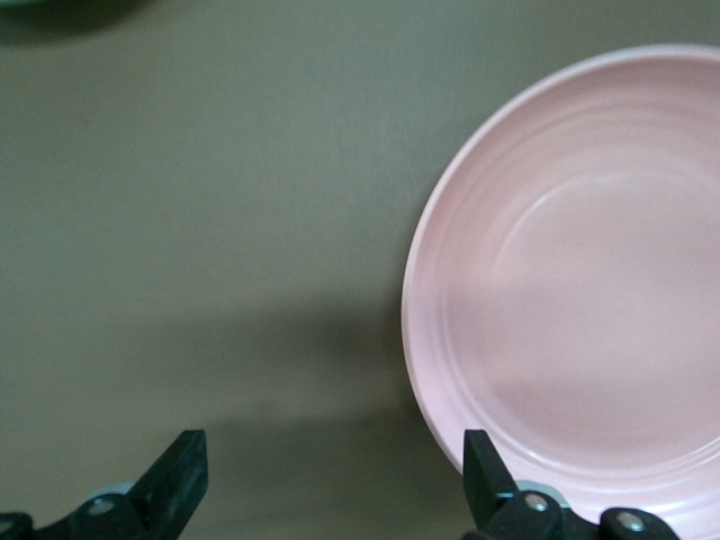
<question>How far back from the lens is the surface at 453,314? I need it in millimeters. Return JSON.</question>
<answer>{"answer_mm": 189}</answer>
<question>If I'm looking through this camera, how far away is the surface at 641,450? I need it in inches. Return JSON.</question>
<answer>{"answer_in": 7.6}</answer>
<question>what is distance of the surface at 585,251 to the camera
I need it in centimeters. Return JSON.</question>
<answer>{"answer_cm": 18.8}</answer>
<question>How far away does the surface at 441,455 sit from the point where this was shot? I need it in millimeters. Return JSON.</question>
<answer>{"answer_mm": 199}</answer>
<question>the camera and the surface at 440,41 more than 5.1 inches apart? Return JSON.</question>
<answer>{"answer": true}</answer>
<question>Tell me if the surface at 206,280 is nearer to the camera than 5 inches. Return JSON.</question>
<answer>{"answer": false}</answer>
